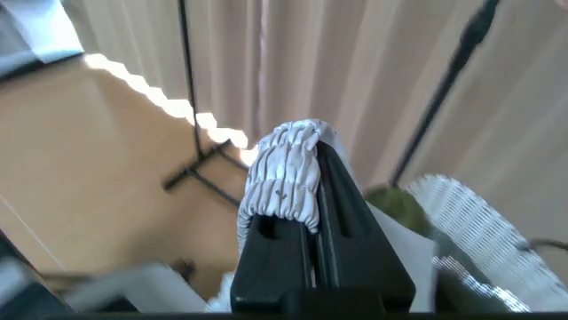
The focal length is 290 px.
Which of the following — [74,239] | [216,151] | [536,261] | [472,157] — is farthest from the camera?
[216,151]

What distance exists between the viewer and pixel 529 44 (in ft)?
1.86

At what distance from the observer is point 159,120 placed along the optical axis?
1335mm

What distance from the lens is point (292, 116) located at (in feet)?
3.42

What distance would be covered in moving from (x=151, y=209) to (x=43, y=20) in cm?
128.9

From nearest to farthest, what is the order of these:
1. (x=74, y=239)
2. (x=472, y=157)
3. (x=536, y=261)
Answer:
(x=536, y=261) → (x=472, y=157) → (x=74, y=239)

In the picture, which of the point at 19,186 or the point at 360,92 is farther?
the point at 19,186

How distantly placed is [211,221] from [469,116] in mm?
842

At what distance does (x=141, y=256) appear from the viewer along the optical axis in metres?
0.93

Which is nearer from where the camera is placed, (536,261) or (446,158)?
(536,261)

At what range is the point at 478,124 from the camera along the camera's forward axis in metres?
0.71

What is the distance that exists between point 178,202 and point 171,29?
64.4 centimetres

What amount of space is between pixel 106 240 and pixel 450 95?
1.12 meters

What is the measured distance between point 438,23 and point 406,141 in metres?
0.34

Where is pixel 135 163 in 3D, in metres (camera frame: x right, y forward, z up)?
(-0.593, 1.167, -0.008)

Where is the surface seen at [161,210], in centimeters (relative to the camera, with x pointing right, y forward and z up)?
(-43.0, 103.6, -17.7)

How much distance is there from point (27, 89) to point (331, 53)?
155.5 centimetres

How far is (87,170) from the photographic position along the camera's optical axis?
113.4cm

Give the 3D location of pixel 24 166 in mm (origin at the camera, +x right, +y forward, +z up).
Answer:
(-1026, 1139, -22)

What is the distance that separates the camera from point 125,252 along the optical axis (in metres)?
0.94

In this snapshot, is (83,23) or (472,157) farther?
(83,23)

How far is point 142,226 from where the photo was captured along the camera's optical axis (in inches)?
39.22

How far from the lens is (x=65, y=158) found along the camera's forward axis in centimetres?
116.7
